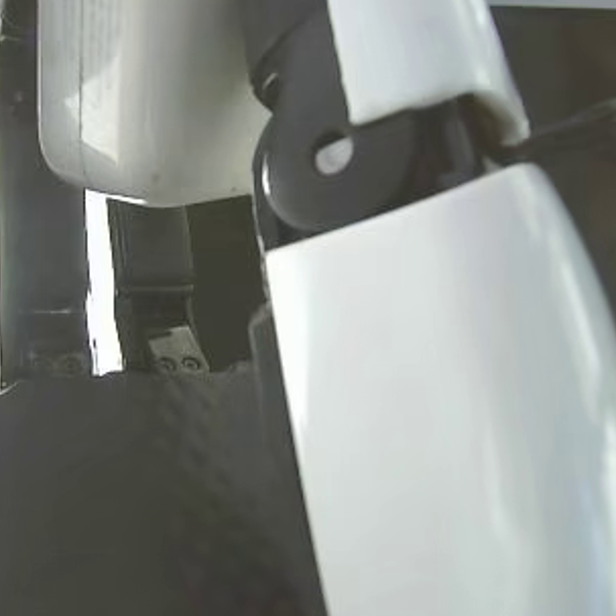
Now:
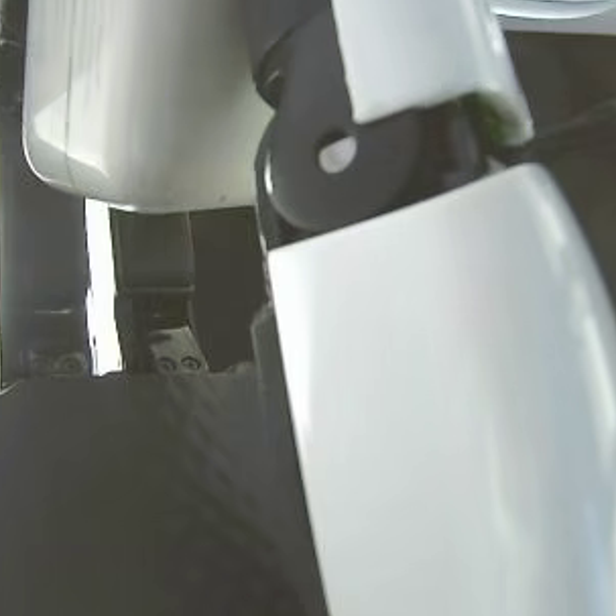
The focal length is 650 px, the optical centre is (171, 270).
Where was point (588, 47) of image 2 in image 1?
[588, 20]
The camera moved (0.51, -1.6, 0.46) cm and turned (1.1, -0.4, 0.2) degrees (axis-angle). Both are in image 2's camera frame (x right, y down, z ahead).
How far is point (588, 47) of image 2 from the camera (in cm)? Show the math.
Match in image 1: (588, 20)
Lens distortion: too large to triangulate
Depth by eye ≈ 53.6 cm
